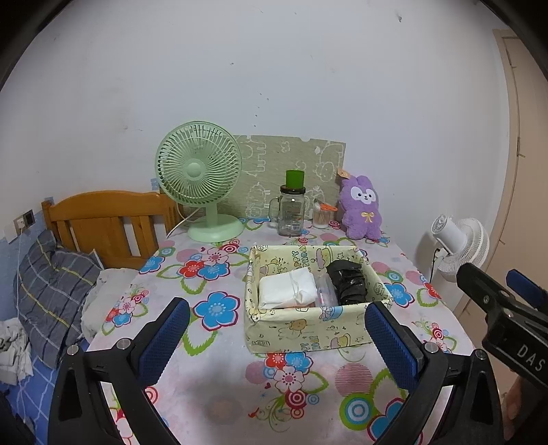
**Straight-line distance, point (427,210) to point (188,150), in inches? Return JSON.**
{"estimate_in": 36.2}

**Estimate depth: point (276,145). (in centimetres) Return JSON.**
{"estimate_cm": 62.9}

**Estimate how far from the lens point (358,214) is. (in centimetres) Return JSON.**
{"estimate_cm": 60.0}

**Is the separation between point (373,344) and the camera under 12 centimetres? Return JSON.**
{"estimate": false}

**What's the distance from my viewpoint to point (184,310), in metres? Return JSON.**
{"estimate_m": 0.101}

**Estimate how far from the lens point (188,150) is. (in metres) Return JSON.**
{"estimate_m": 0.412}

